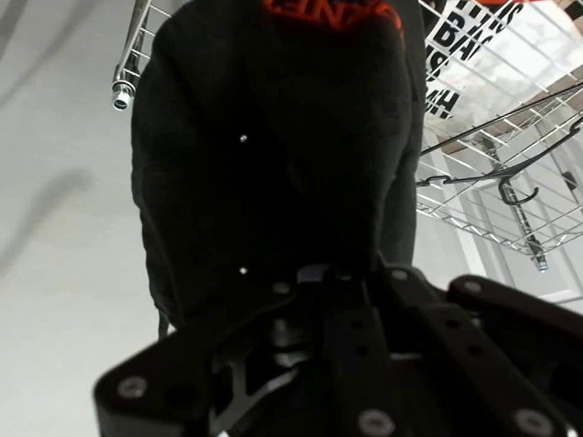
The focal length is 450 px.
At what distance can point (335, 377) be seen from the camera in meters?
0.083

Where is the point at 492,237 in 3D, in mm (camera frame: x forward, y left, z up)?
(1277, -560, -54)

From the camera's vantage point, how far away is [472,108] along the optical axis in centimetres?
96.4

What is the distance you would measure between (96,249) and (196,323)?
717 mm

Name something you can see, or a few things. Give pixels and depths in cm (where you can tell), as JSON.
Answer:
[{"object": "black hanger", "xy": [538, 158]}, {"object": "printed white bag", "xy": [520, 66], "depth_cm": 88.5}]

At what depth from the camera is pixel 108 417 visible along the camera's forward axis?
0.078 metres

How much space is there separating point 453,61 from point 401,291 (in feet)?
2.768

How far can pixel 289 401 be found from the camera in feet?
0.290

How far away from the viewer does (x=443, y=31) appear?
806mm

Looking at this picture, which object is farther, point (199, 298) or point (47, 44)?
point (47, 44)

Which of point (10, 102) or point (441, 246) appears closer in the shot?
point (10, 102)

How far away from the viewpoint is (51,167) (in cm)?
80.0

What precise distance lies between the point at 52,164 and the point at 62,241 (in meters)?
0.165

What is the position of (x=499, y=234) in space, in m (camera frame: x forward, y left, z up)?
(1.287, -0.582, -0.045)

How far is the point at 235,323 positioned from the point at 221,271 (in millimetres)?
48

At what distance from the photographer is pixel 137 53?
1.744ft

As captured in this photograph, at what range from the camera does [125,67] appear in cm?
52.9

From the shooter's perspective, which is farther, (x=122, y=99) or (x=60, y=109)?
(x=60, y=109)
